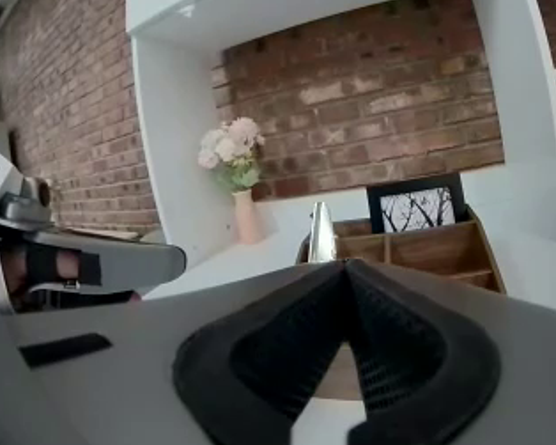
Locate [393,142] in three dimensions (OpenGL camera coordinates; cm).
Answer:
(28.6, 18.8, -60.0)

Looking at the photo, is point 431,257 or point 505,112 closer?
point 431,257

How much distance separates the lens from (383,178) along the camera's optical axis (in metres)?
0.65

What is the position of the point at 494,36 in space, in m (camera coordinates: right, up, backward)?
(0.390, 0.316, -0.297)

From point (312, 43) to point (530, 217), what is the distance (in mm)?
655

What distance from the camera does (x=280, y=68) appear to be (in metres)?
0.66

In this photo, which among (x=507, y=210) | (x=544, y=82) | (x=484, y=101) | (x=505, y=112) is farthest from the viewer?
(x=484, y=101)

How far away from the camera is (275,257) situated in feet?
1.94

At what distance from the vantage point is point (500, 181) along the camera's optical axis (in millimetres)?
450

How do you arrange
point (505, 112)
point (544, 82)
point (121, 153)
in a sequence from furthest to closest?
point (121, 153), point (505, 112), point (544, 82)

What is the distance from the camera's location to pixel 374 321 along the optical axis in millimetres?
94

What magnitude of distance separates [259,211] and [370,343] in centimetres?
65.3

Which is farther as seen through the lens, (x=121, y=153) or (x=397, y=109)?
(x=121, y=153)

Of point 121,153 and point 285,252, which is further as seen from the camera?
point 121,153

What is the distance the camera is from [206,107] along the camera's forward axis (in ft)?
2.18

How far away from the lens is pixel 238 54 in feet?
2.28

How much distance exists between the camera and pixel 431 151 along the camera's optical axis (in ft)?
1.86

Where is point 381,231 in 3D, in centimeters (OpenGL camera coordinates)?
(12.1, -1.5, -31.1)

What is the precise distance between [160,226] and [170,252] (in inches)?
39.09

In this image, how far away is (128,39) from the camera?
35.17 inches

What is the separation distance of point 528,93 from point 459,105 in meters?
0.25

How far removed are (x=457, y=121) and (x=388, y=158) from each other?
0.656 feet

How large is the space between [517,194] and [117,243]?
2.023ft
